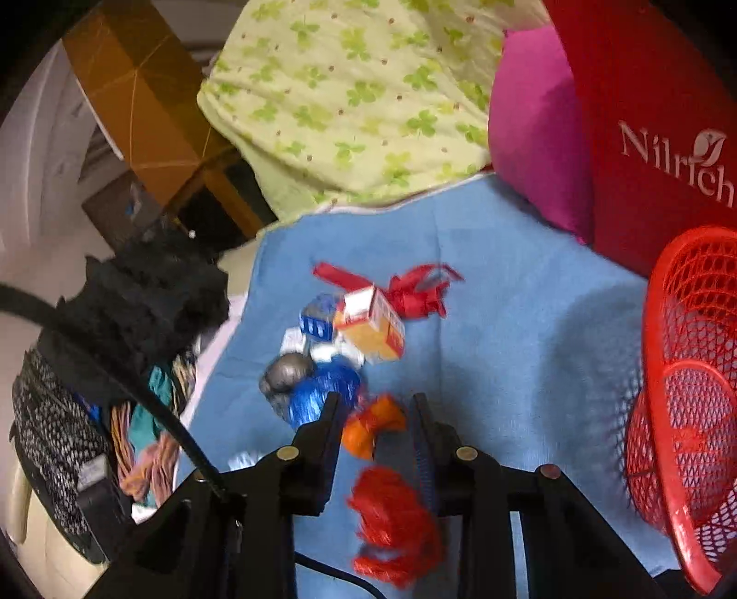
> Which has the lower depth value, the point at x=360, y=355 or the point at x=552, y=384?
That's the point at x=552, y=384.
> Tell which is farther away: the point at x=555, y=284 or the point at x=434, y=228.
The point at x=434, y=228 sits farther back.
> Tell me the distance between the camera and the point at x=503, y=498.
That's 5.5cm.
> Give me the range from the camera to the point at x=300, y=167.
That's 80.1cm.
